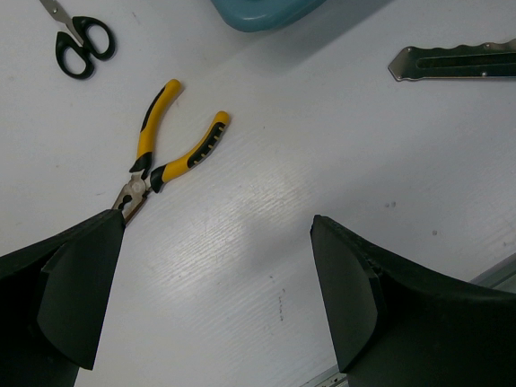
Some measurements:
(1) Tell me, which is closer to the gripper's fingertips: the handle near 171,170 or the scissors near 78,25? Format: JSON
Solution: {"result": "handle"}
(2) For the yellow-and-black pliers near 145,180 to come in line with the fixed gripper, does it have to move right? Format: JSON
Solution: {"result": true}
